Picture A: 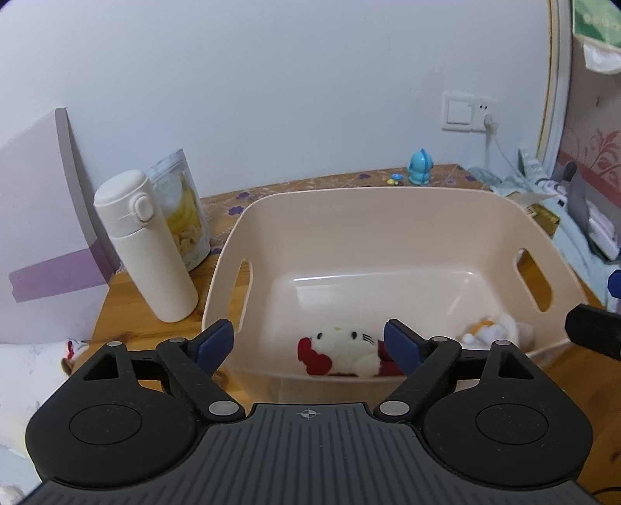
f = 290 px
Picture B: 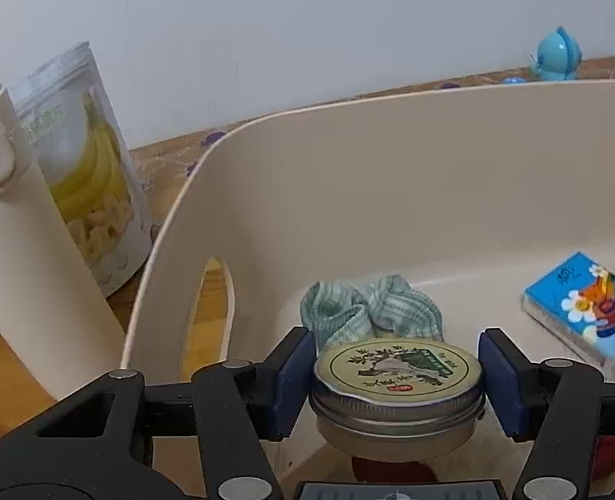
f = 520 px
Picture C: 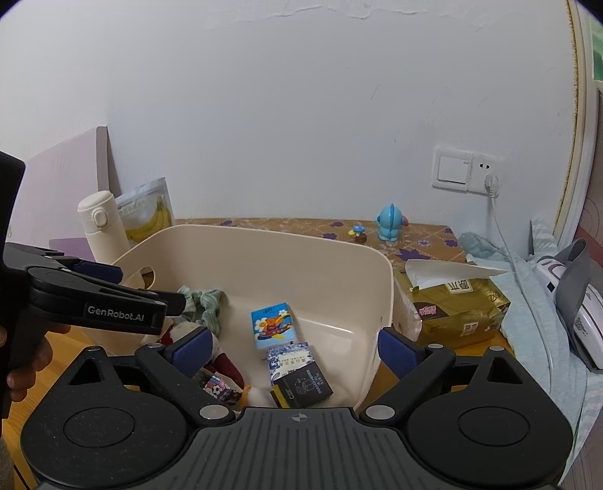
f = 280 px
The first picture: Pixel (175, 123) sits 45.5 centimeters from the camera.
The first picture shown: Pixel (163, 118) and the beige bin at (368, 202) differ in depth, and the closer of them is the beige bin at (368, 202).
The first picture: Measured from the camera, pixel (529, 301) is 22.7 centimeters away.
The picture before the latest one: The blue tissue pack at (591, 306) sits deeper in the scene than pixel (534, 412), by 13.4 centimeters.
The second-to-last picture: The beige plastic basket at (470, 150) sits 24.3 centimeters from the camera.
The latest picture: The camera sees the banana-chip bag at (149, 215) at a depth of 44.0 centimeters.
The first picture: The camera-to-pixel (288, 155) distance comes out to 54.3 centimeters.
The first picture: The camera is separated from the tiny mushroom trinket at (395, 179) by 50.7 centimeters.
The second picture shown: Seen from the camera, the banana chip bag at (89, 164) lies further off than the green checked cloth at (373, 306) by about 6.6 centimeters.
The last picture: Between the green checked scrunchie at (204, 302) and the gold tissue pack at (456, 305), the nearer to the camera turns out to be the gold tissue pack.
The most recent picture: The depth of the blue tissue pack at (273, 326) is 31.5 centimeters.
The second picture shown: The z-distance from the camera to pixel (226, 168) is 22.8 centimeters.
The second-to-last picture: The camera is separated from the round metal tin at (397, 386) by 12.3 centimeters.
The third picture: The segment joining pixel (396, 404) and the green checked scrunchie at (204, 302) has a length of 31.7 centimeters.
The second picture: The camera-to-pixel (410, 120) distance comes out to 23.5 centimeters.
